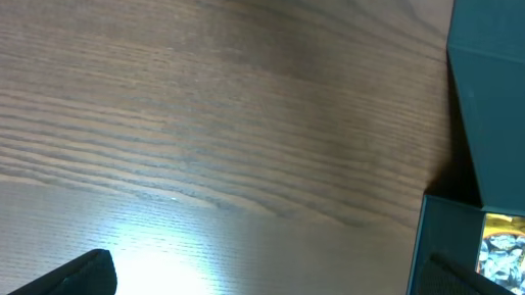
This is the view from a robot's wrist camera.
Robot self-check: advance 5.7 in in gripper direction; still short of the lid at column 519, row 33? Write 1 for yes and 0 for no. 1
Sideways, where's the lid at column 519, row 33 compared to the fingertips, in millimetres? 292 mm to the right
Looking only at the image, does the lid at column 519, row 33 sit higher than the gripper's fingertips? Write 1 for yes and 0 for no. 1
